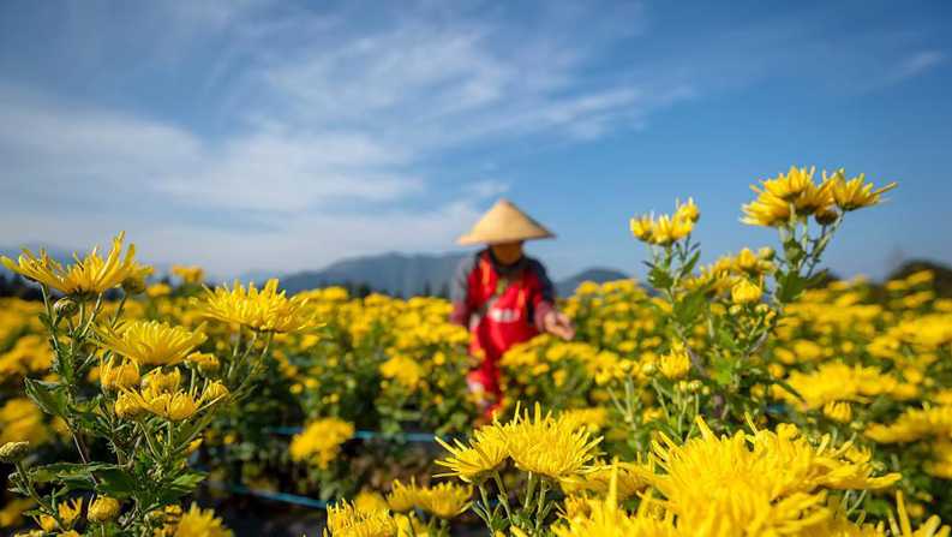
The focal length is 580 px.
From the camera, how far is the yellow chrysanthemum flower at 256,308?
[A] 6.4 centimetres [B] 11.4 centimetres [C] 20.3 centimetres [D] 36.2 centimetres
D

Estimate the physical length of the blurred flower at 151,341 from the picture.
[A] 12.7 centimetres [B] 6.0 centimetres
B

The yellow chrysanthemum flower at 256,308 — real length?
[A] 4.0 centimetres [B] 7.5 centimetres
B

